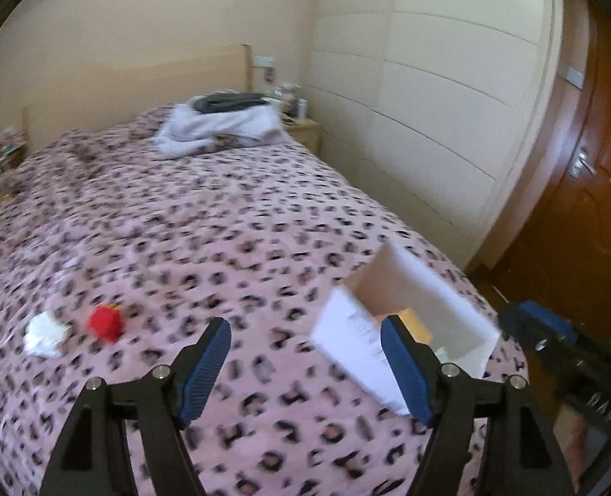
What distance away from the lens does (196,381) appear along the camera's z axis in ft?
0.243

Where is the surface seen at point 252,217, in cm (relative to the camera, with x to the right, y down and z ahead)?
(-12.4, -7.1, 58.4)

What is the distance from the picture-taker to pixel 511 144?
0.637 metres

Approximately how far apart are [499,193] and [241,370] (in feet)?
3.311

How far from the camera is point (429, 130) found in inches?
37.34

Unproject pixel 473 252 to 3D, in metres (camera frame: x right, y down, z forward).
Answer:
(0.725, 0.015, 0.928)

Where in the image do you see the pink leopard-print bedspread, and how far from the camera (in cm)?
(214, 232), 53.2 cm

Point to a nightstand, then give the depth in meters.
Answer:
(303, 130), 1.577 meters

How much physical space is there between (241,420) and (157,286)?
0.279 metres

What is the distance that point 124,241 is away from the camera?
1.564 ft

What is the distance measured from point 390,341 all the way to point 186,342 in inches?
13.36

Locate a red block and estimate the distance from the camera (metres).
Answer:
[105, 323], 0.310 metres

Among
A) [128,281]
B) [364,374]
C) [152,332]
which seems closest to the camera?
[364,374]

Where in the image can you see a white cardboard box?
[433, 302]

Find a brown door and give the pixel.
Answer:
(594,190)

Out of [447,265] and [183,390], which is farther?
[447,265]

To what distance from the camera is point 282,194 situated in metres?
0.677

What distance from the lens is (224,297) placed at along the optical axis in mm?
415

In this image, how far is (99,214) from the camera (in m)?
0.529

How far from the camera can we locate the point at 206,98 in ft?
2.670

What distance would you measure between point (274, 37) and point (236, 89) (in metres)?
0.496

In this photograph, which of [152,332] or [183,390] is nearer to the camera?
[183,390]
